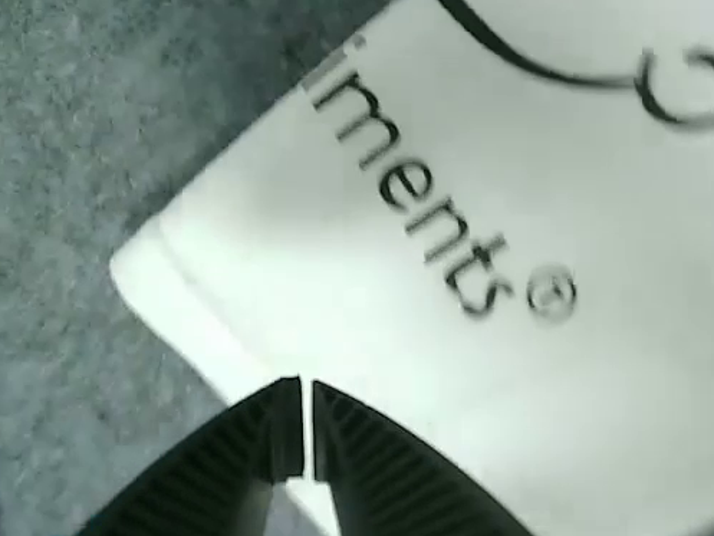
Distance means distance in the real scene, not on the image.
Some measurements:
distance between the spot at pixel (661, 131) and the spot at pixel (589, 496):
9.8 cm.
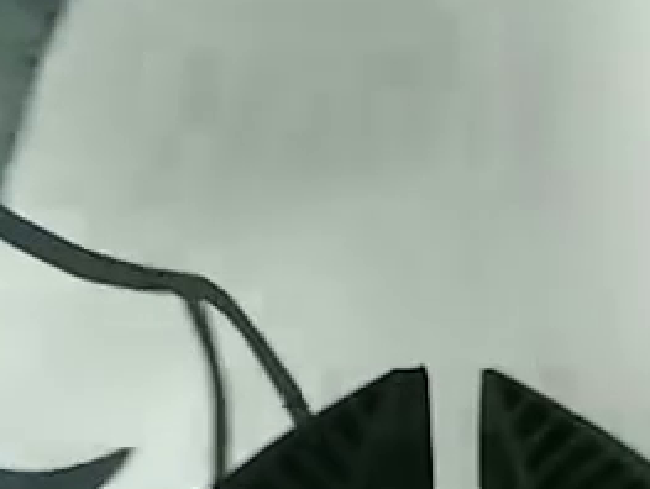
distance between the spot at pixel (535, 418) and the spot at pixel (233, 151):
5.7 cm.
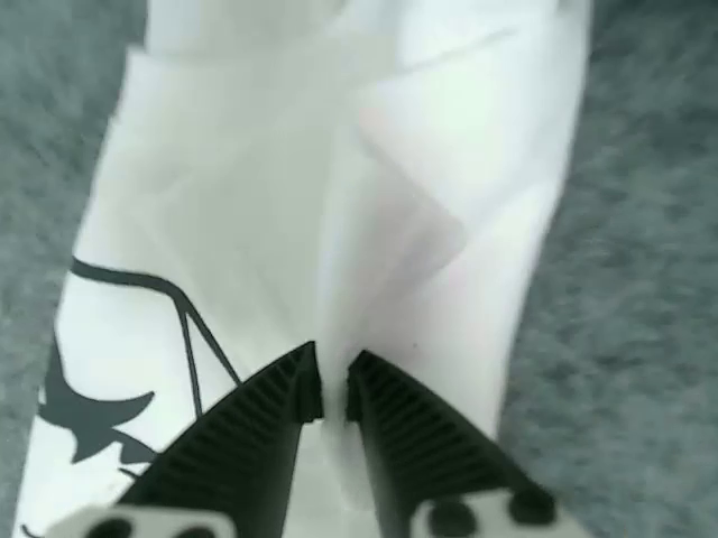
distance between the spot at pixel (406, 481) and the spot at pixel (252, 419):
3.4 cm.
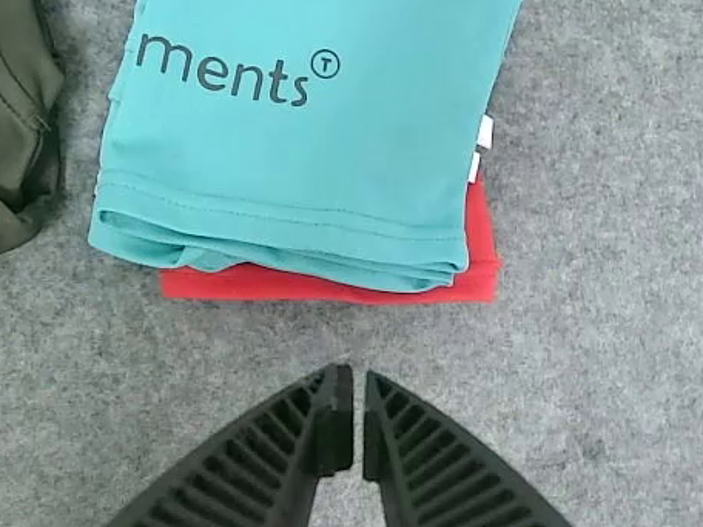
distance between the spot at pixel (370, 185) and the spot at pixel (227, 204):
5.6 cm.
